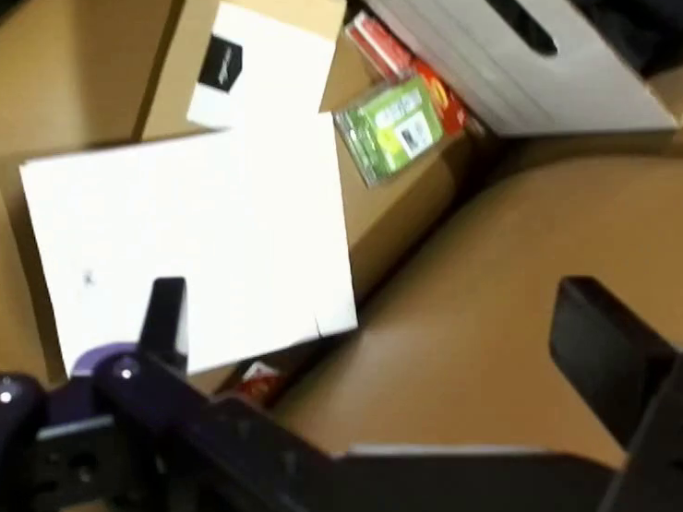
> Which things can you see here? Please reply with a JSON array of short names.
["white flat item", "cardboard box", "green pack", "red packs", "white box with a slot", "dark gripper"]
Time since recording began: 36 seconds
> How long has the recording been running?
The recording has been running for 36 seconds.
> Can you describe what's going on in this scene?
A dark gripper with two open jaws hovers over a brown surface. Beneath and beyond it are a large white flat item, cardboard, and some small colorful packs. A white box-like object with a dark slot sits at the upper right.
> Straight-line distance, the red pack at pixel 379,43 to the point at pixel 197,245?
31.1 cm
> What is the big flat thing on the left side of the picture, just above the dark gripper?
It is a plain white rectangular sheet or flat box-like item.
